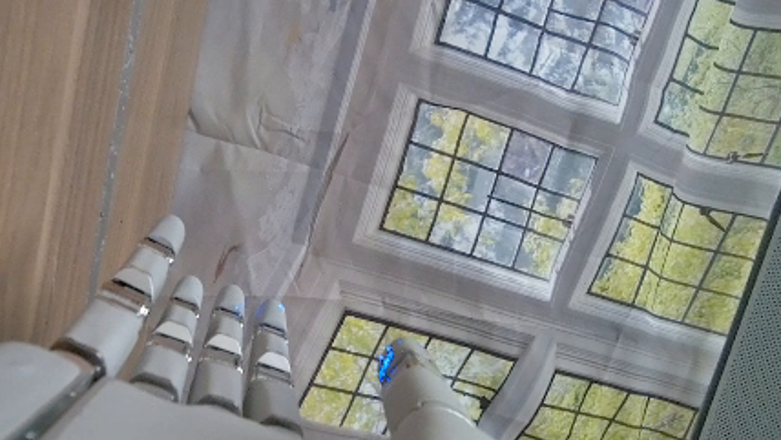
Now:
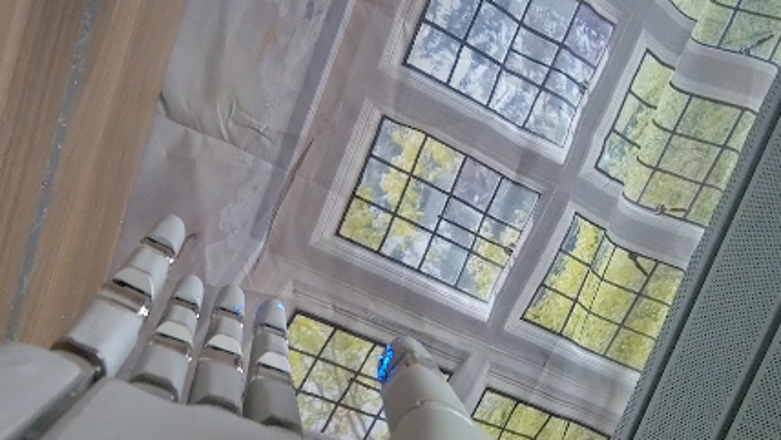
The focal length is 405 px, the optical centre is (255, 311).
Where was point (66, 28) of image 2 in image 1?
[113, 54]
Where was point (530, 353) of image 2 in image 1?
[600, 329]
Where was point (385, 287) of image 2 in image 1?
[437, 277]
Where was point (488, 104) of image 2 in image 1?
[531, 72]
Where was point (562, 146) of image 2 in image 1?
[617, 104]
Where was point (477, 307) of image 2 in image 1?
[537, 287]
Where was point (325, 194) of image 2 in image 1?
[365, 189]
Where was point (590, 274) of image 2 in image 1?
[659, 237]
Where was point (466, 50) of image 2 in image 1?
[502, 18]
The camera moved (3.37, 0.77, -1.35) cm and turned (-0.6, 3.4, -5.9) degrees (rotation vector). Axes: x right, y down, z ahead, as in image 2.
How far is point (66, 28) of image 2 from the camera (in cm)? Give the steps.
In image 1: (113, 54)
Lens distortion: small, but non-square pixels can throw off triangulation
Depth by eye ~ 25.9 cm
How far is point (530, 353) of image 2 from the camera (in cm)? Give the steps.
In image 1: (600, 329)
Lens distortion: small
Without the rotation = (600, 329) rotated by (0.6, -3.4, 5.9) degrees = (557, 357)
Shift in x = 557 - 530 = 27 px
Pixels from centre = 557 - 255 = 302 px
Depth = (focal length * move right - pixels from centre * move ahead) / shift = (405 * 3.37 - 302 * (-1.35)) / 27 = (1364.85 - (-407.7)) / 27 = 1772.55 / 27 = 65.6 cm
